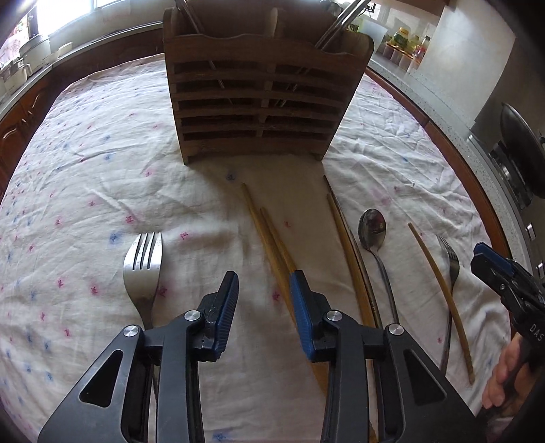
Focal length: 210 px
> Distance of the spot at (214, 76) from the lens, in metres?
I'd say 0.114 m.
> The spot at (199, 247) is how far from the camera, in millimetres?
142 mm from the camera.
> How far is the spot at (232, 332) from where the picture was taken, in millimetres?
Roughly 118 mm from the viewpoint.
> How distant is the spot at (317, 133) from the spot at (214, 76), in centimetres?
About 10.9 cm apart.
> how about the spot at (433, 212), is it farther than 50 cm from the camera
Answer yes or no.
no
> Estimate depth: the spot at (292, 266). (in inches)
I'd say 5.7 in.
